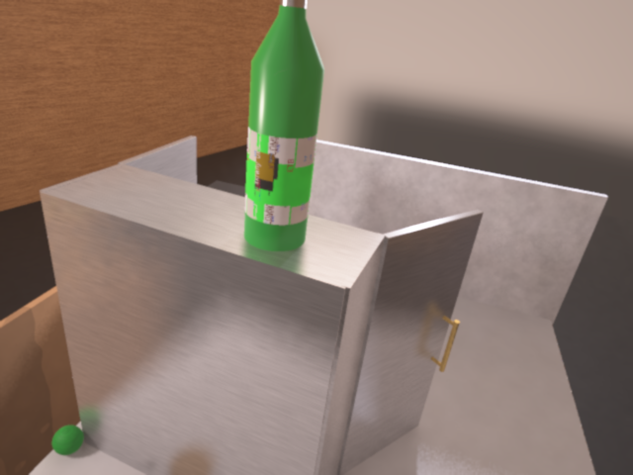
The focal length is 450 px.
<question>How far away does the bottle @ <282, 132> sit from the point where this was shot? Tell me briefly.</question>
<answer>Around 21.0 inches.</answer>
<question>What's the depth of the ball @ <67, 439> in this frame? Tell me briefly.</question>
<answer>Close to 35.1 inches.</answer>
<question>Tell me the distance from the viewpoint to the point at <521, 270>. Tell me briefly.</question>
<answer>Estimated at 59.4 inches.</answer>
